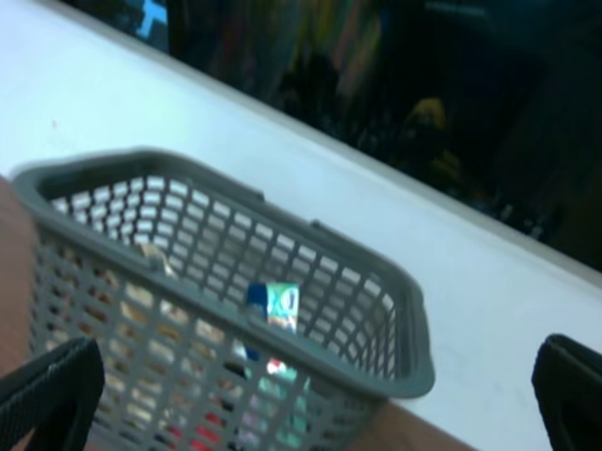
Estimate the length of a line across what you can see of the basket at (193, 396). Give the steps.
Physical size ≈ 43.6 cm
Edges: (31, 300), (422, 300)
Size in the image = 422 − 31 = 391 px
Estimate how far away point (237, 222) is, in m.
0.609
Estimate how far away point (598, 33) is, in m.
0.582
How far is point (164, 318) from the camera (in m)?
0.358
